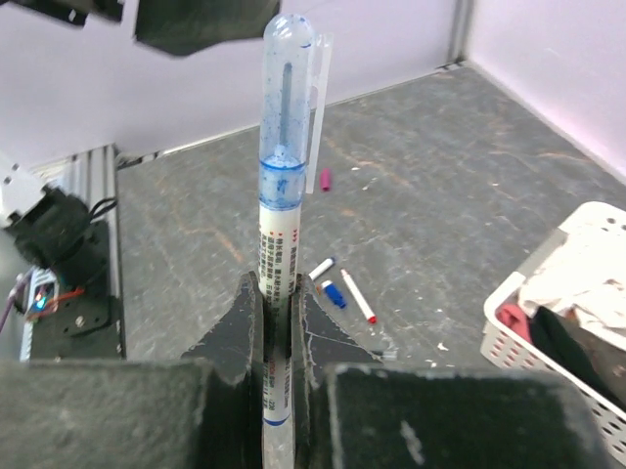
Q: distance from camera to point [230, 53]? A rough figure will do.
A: 75 centimeters
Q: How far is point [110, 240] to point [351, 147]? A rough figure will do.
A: 41 centimeters
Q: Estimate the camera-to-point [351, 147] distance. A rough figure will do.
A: 71 centimeters
